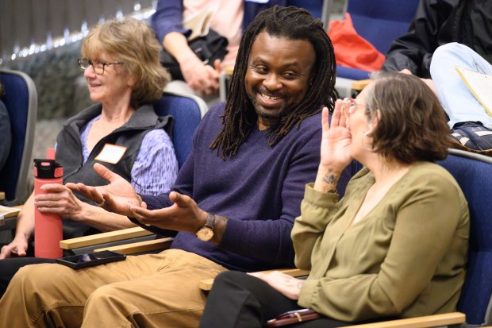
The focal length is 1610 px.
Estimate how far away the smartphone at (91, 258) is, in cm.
488.3
